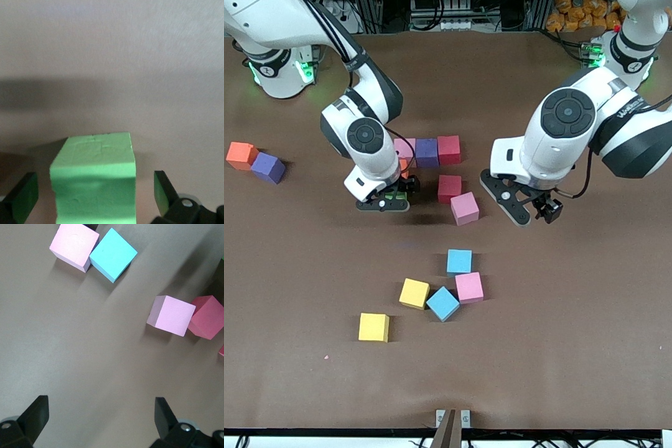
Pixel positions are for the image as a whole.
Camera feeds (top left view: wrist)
- How far do the arm's fingertips sit from the green block at <93, 178> in mm? Answer in JSON.
- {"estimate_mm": 36}
